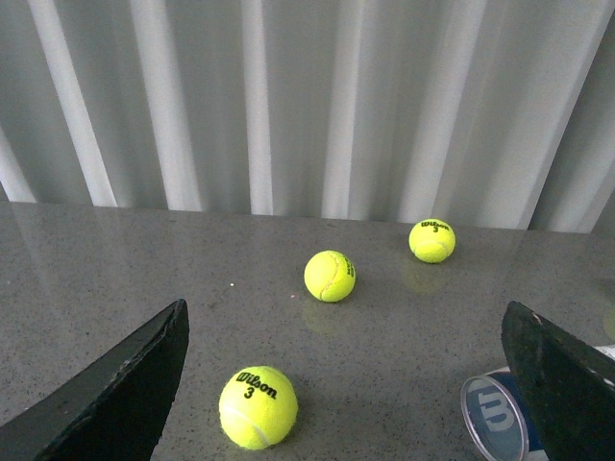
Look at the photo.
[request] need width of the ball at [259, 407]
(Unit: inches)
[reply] 2.6 in
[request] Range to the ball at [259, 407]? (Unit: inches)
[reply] 12.1 in
